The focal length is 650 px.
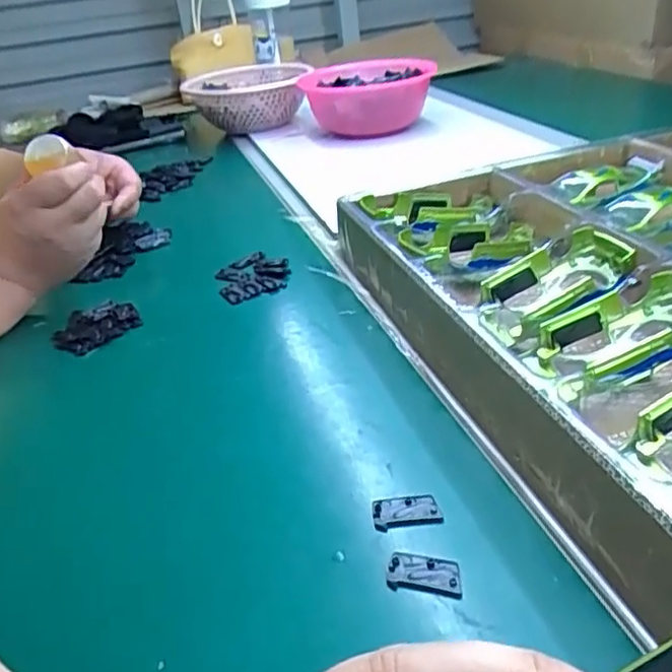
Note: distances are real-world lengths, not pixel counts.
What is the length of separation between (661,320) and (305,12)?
3.326 ft

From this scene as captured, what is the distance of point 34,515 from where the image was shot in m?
0.549

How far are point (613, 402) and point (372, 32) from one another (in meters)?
1.052

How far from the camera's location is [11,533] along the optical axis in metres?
0.545

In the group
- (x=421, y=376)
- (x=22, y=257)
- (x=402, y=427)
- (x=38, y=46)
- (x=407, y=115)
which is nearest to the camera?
(x=402, y=427)

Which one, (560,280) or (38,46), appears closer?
(560,280)

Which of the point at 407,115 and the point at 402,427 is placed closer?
the point at 402,427

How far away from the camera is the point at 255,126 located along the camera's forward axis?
0.970 meters

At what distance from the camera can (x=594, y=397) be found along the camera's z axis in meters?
0.375

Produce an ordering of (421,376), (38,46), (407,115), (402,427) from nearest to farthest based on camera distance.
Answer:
(402,427) < (421,376) < (407,115) < (38,46)

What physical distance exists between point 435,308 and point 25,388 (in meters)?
0.347

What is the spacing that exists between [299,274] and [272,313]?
0.064 m

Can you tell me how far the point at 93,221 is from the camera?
0.531 meters

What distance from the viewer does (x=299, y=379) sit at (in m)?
0.439

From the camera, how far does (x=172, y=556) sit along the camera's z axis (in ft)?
1.814

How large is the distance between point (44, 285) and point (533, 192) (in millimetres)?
415

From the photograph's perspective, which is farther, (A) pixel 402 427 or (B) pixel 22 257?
(B) pixel 22 257

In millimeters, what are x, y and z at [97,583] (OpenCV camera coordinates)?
(-202, 209, 554)

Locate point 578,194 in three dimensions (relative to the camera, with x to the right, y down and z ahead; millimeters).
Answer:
(213, -125, 575)

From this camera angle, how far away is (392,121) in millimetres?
877

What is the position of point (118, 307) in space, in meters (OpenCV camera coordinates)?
(-0.183, -0.024, 0.548)

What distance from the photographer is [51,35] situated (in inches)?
41.52

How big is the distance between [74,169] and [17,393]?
190 millimetres
